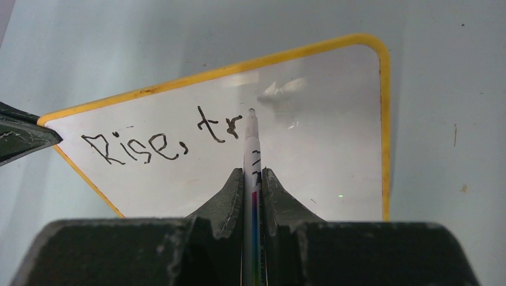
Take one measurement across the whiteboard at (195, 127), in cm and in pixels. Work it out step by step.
Physical size ≈ 28.7 cm
Edge pixels: (49, 127), (389, 127)
Apparent size = 389 − 49 = 340 px
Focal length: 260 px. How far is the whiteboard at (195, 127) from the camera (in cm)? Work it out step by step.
Depth = focal length × physical size ÷ apparent size = 260 × 28.7 ÷ 340 = 21.9 cm
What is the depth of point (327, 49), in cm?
15.6
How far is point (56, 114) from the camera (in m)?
0.22
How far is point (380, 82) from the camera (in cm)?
16.4
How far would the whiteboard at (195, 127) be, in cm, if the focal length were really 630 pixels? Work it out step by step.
Depth = focal length × physical size ÷ apparent size = 630 × 28.7 ÷ 340 = 53.2 cm
